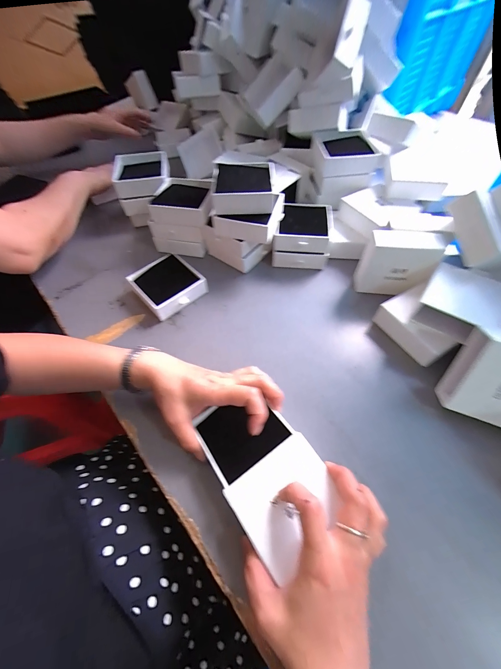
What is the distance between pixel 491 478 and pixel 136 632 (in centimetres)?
38.6

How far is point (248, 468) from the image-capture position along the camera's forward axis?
0.258 m

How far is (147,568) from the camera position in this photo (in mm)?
269

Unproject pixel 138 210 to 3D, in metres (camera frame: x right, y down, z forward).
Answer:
(-0.210, -0.232, 0.494)

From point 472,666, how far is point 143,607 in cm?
28.4

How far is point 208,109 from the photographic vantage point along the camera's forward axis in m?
0.625

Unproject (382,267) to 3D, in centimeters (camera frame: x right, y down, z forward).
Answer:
(19.4, -9.8, 38.6)

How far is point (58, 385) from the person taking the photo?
0.289m

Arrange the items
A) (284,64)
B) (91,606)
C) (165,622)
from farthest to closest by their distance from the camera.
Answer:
(284,64), (165,622), (91,606)

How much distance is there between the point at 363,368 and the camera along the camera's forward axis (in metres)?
0.359

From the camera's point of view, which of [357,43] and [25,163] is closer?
[357,43]

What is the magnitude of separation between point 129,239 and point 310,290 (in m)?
0.362

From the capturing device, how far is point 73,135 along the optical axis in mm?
645

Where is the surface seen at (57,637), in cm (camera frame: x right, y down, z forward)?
(-13.0, 20.4, 17.7)

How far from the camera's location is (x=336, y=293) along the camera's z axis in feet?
1.367

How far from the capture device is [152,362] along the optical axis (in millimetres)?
289

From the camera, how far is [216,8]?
23.48 inches

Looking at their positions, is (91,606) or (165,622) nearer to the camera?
(91,606)

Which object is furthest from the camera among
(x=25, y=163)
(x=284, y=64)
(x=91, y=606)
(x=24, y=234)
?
(x=25, y=163)

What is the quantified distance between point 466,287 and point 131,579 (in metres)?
0.495

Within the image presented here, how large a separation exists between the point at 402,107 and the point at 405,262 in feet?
1.670

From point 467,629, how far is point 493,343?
25.3cm

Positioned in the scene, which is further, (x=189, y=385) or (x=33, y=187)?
(x=33, y=187)
